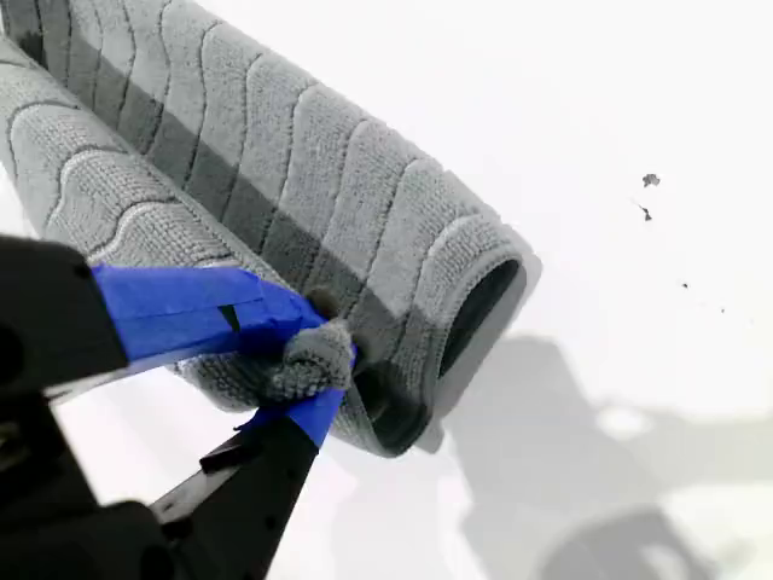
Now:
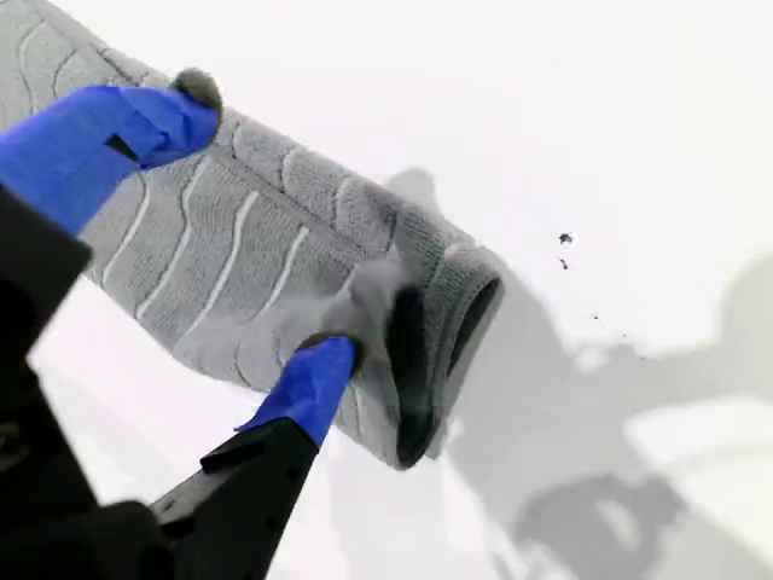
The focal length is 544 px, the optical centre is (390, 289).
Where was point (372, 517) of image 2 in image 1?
[367, 516]
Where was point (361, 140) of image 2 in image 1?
[389, 65]
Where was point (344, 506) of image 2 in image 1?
[337, 500]
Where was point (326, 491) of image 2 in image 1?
[319, 479]
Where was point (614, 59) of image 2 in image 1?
out of view
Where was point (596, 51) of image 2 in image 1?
out of view
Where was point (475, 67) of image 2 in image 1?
out of view
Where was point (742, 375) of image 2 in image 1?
out of view
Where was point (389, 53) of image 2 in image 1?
out of view
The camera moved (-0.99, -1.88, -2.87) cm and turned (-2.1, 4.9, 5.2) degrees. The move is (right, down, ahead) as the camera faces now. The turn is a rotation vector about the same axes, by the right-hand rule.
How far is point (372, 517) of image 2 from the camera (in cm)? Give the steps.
Match in image 1: (367, 516)
Lens distortion: small
Corrected for the turn = (367, 516) rotated by (2.1, -4.9, -5.2) degrees = (341, 497)
Shift in x = 341 - 372 = -31 px
Pixels from centre = 341 - 390 = -49 px
Depth = (focal length * move right - pixels from centre * move ahead) / shift = (544 * (-0.99) - (-49) * (-2.87)) / (-31) = (-538.56 - 140.63) / (-31) = -679.19 / (-31) = 21.9 cm
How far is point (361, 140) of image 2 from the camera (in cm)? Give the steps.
Match in image 1: (389, 65)
Lens distortion: small
Corrected for the turn = (389, 65) rotated by (2.1, -4.9, -5.2) degrees = (320, 43)
Shift in y = 43 - 140 = -97 px
Pixels from centre = 43 - 289 = -246 px
Depth = (focal length * move down - pixels from centre * move ahead) / shift = (544 * (-1.88) - (-246) * (-2.87)) / (-97) = (-1022.72 - 706.02) / (-97) = -1728.74 / (-97) = 17.8 cm
